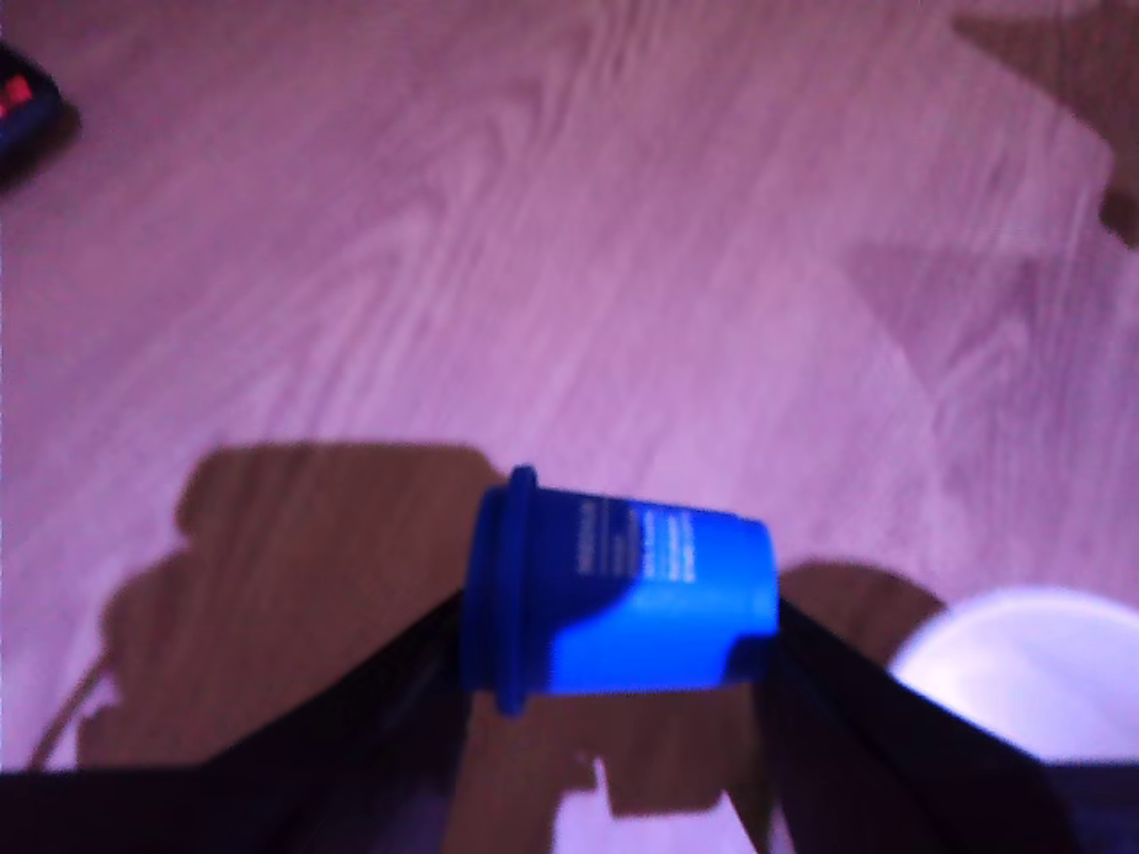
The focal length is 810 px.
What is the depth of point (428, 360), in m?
0.259
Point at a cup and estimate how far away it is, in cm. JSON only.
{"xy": [598, 595], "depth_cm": 9.9}
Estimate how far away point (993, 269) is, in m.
0.295
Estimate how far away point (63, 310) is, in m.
0.254
